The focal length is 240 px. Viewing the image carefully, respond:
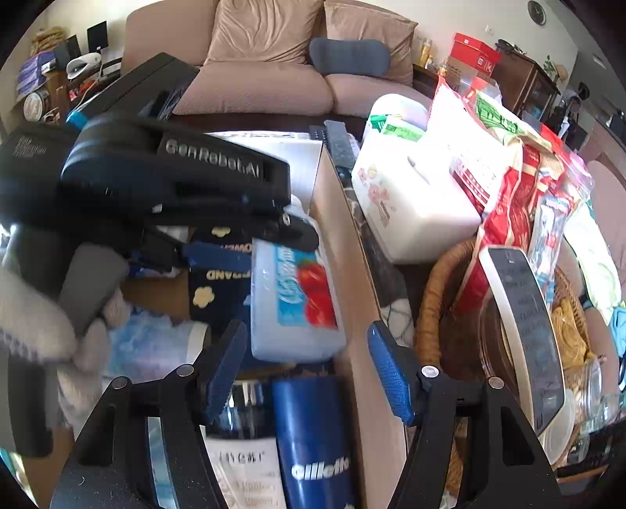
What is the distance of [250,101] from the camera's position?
756mm

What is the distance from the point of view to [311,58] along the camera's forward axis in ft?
3.100

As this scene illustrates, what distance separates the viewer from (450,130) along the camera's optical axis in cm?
28.1

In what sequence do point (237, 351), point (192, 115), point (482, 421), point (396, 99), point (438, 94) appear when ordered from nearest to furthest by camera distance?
point (482, 421) → point (237, 351) → point (438, 94) → point (396, 99) → point (192, 115)

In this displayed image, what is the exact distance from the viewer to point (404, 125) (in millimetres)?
355

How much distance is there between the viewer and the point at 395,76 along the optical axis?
1.030m

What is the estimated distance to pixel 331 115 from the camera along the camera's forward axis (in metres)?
0.873

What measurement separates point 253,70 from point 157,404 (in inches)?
45.64

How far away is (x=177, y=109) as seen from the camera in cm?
70.9

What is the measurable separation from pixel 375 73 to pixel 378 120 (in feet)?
3.213

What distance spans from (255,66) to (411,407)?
1.244 meters

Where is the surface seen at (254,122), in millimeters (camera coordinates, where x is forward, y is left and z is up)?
(799, 204, 528)

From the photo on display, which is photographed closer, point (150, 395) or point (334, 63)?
point (150, 395)

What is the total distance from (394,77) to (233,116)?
0.967 m

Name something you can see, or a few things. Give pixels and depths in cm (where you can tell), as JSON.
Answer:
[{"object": "box", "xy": [352, 274]}, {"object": "sofa", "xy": [274, 74], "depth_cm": 77.8}]

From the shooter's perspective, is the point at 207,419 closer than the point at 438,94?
Yes

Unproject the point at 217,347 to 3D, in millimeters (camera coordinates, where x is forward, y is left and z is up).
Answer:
(80, 33, -32)

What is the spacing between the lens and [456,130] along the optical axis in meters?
0.268
